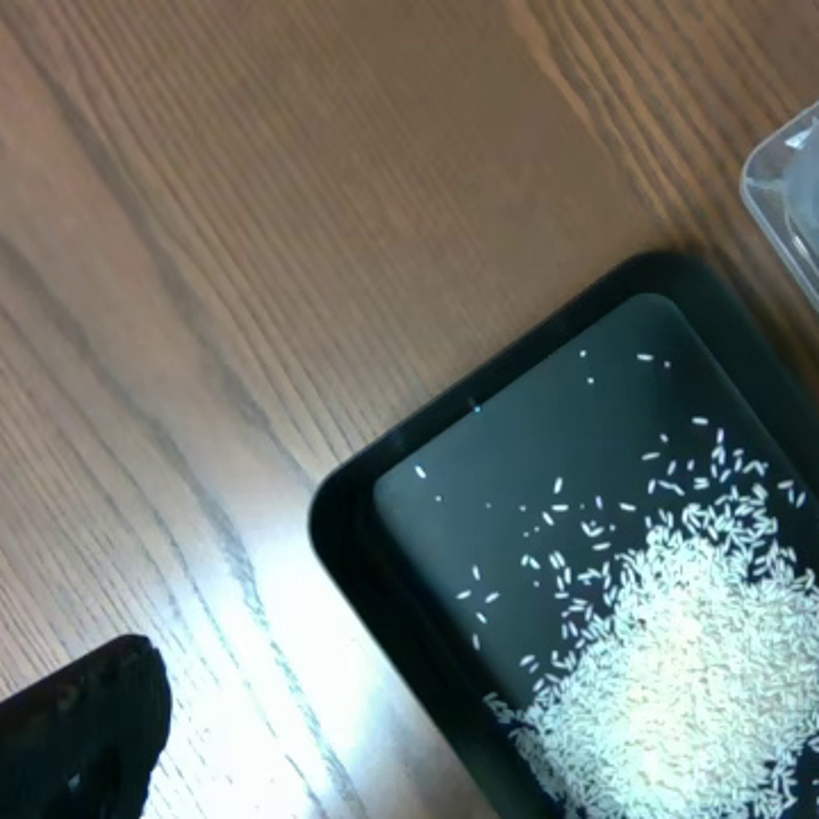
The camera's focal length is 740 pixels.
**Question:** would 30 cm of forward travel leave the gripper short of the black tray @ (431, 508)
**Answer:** nope

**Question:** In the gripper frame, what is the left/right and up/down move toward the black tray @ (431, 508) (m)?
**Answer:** left 0.025 and down 0.109

